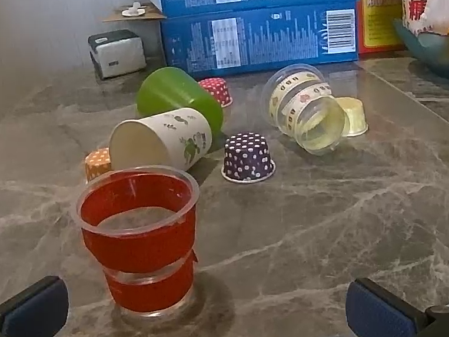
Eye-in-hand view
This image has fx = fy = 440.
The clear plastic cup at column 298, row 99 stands 66 mm high.
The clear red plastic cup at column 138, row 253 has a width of 62 mm.
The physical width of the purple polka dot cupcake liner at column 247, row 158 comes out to 42 mm.
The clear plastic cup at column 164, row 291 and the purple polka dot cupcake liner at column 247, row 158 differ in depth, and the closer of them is the clear plastic cup.
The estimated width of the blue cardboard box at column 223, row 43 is 93 mm.
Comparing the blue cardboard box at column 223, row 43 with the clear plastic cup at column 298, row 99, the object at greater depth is the blue cardboard box.
